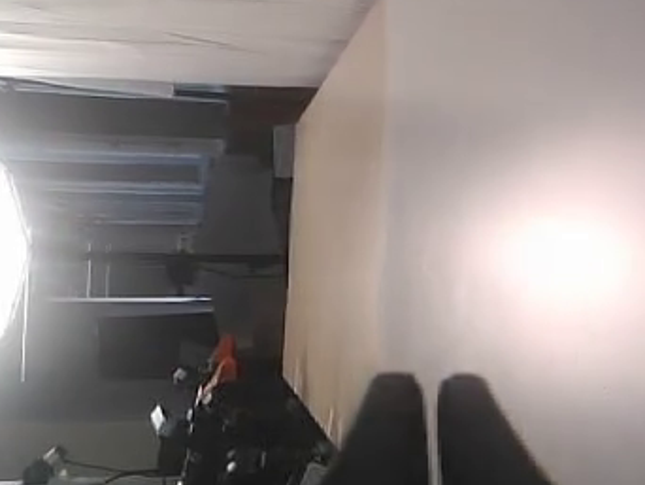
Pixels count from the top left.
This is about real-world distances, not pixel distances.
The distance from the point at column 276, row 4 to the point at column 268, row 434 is 3 feet.
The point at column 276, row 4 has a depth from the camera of 6 feet.
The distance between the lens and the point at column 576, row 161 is 2 feet.
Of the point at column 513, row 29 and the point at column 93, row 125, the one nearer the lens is the point at column 513, row 29.
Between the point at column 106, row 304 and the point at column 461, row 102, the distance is 15 feet.
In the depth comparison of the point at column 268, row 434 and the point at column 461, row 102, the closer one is the point at column 461, row 102.
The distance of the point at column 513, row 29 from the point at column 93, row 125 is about 15 feet.
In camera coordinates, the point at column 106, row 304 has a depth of 17 feet.
